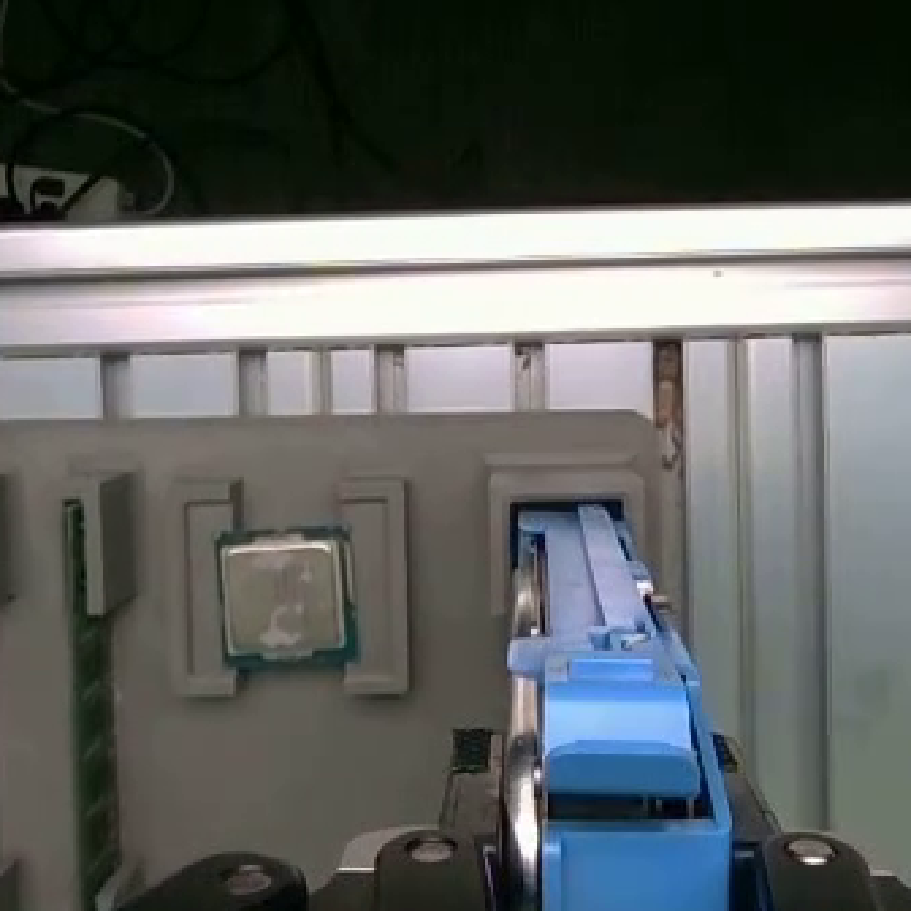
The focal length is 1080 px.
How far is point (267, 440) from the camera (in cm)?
30.1
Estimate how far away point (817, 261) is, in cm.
30.9
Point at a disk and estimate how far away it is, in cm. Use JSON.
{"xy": [592, 605], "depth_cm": 18.1}
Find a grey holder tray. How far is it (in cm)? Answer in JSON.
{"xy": [367, 738], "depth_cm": 30.3}
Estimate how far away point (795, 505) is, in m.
0.310
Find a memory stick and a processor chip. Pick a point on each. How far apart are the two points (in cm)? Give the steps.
Memory stick: pixel (93, 698), depth ≈ 28.7 cm
Processor chip: pixel (283, 600), depth ≈ 29.0 cm
Offset across the image ≈ 5.7 cm
Depth offset = 29.0 − 28.7 = 0.3 cm
Distance = √(offset across the image² + depth offset²) = √(5.7² + 0.3²) = 5.7 cm
